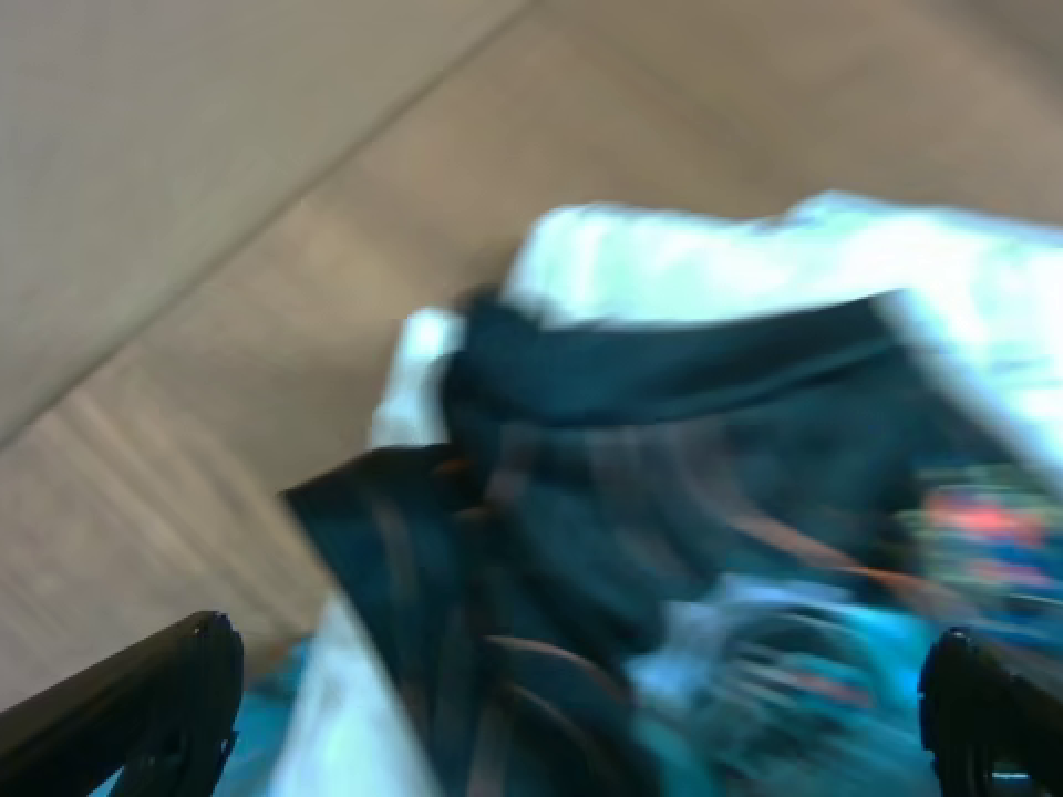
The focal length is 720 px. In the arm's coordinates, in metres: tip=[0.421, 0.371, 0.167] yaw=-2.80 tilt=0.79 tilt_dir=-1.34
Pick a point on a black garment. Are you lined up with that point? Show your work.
Black garment: at (669, 457)
Going straight down, the gripper lands at: (531, 646)
Error right in the picture: about 0.039 m
Error up in the picture: about 0.055 m
Picture right, in the arm's axes = (cos(yaw), sin(yaw)) = (cos(-2.80), sin(-2.80)) = (-0.942, -0.335)
Picture up, in the arm's axes = (-sin(yaw), cos(yaw)) = (0.335, -0.942)
Move = error right * picture right + error up * picture up = 0.039 * (-0.942, -0.335) + 0.055 * (0.335, -0.942) = (-0.018, -0.065) m
Target = tip + move = (0.421, 0.371) + (-0.018, -0.065) = (0.403, 0.306) m
Length of the move = sqrt((-0.018)^2 + (-0.065)^2) = 0.067 m
Lined up (within 0.02 m)? 0.067 >= 0.02, so no
